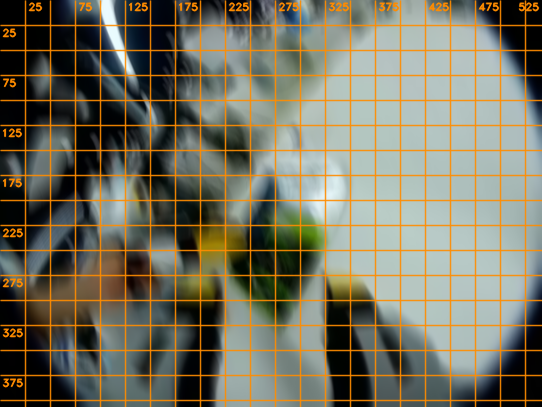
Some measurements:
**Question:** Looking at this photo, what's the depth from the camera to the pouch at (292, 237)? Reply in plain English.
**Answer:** I'd say 0.169 metres.

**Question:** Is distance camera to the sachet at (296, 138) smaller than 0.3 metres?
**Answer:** yes

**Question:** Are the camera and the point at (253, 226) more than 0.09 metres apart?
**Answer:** yes

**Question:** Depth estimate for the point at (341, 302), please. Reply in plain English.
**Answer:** Estimated at 0.077 metres.

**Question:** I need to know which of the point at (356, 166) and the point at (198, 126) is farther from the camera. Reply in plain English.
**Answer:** The point at (198, 126) is farther.

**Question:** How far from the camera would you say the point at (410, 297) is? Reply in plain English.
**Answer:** The depth is 0.077 metres.

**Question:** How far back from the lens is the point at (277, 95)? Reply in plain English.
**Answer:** The depth is 2.525 metres.

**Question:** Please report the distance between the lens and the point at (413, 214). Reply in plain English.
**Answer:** 0.101 metres or so.

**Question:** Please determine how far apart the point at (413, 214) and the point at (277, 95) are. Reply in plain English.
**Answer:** It comes to 2.986 metres.

